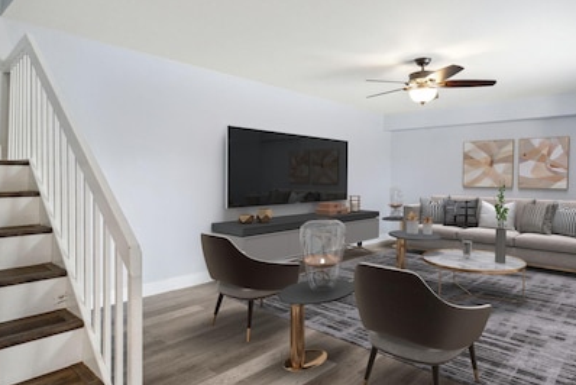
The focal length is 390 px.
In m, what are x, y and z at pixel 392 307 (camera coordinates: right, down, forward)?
(0.56, 0.61, 2.10)

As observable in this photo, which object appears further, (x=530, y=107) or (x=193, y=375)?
(x=530, y=107)

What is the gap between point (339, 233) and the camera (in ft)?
9.37

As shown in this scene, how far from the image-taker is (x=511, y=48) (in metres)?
3.68

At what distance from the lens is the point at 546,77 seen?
4.70 metres

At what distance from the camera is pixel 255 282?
2.92 metres

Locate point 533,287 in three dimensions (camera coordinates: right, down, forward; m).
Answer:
(2.69, 1.04, 4.35)

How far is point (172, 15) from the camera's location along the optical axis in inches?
118

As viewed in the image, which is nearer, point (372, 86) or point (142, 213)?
point (142, 213)

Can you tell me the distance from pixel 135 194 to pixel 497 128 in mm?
5575

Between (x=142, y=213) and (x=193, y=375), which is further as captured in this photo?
(x=142, y=213)

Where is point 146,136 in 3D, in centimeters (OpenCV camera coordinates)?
(-142, -56, 394)

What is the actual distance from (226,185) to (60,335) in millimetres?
3024

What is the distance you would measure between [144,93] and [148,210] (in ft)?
3.86

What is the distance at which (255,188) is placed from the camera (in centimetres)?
491

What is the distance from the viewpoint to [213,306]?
3674 millimetres

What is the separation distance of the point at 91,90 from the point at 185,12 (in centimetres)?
126

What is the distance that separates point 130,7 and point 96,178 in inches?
74.8

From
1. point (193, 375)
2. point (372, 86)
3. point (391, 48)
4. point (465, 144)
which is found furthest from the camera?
point (465, 144)

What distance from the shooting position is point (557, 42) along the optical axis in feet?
11.5

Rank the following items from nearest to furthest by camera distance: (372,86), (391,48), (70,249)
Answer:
(70,249), (391,48), (372,86)

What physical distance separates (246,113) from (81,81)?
6.43 feet

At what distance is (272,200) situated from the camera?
517cm
